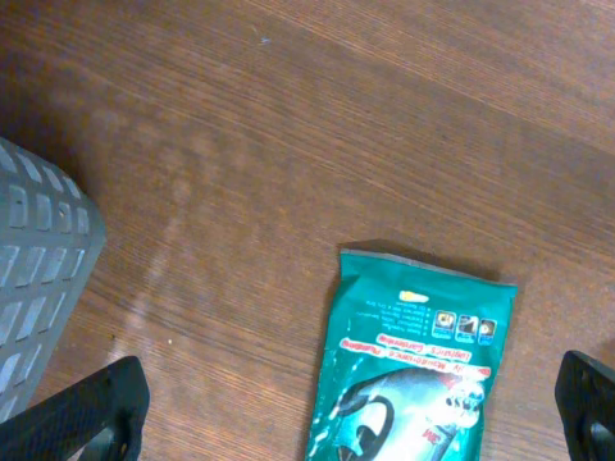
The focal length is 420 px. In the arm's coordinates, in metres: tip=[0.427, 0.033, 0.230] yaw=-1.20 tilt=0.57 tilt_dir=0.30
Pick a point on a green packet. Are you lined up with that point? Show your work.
Green packet: at (420, 315)
Going straight down, the gripper lands at: (339, 306)
Offset right in the picture: about 0.062 m
Offset up in the picture: about -0.006 m
Picture right, in the arm's axes = (cos(yaw), sin(yaw)) = (cos(-1.20), sin(-1.20)) = (0.362, -0.932)
Picture up, in the arm's axes = (-sin(yaw), cos(yaw)) = (0.932, 0.362)
Move = offset right * picture right + offset up * picture up = 0.062 * (0.362, -0.932) + (-0.006) * (0.932, 0.362) = (0.017, -0.060) m
Target = tip + move = (0.427, 0.033) + (0.017, -0.060) = (0.444, -0.027) m
Length of the move = sqrt(0.017^2 + (-0.060)^2) = 0.062 m
Lined up (within 0.02 m)? 0.062 >= 0.02, so no
